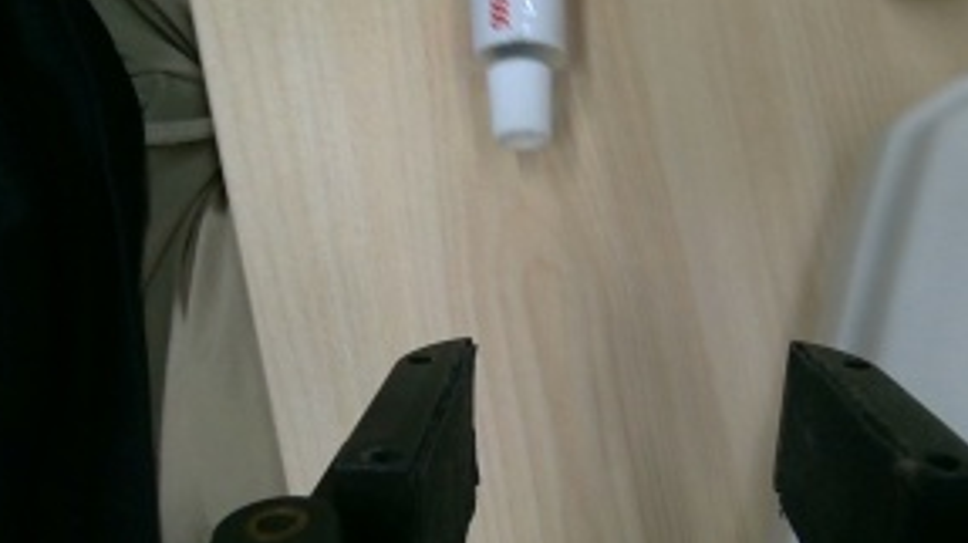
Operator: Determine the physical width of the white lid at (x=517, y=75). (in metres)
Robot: The breadth of the white lid at (x=517, y=75) is about 0.012 m.
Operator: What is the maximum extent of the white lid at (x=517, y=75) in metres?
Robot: The overall length of the white lid at (x=517, y=75) works out to 0.019 m.
